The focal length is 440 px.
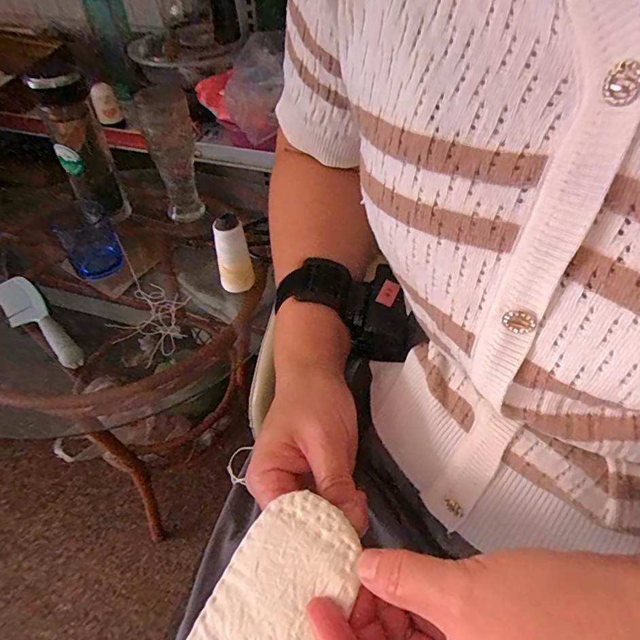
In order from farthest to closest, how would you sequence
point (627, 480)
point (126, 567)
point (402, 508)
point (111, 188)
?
1. point (126, 567)
2. point (111, 188)
3. point (402, 508)
4. point (627, 480)

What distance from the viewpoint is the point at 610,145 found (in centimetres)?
14.0

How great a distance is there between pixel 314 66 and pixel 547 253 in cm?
19.3

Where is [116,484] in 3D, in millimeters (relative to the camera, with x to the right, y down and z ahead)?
(-443, 358, 966)

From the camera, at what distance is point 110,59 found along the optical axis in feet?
2.91

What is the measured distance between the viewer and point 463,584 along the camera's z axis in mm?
152

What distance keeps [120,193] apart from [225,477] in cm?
60.6

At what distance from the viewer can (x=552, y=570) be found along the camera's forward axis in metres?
0.15

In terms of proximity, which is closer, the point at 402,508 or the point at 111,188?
the point at 402,508

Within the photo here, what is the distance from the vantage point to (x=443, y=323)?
0.21 meters

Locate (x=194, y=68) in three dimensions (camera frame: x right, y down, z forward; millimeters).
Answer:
(-235, -471, 831)

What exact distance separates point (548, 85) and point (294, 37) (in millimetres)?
181

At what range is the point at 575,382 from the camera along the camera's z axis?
17.0 centimetres

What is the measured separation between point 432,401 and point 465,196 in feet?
0.43

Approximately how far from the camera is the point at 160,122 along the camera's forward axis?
24.13 inches

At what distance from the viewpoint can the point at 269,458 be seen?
0.824 ft

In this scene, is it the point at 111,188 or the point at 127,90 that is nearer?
the point at 111,188

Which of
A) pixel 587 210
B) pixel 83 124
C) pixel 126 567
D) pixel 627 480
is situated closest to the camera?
pixel 587 210

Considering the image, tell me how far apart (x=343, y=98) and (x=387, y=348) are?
16.8cm

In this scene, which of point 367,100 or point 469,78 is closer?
point 469,78

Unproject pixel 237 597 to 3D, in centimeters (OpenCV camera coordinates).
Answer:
(-3.9, 13.0, 20.8)

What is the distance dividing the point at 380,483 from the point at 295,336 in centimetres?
11.3

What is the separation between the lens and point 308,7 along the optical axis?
0.813 feet
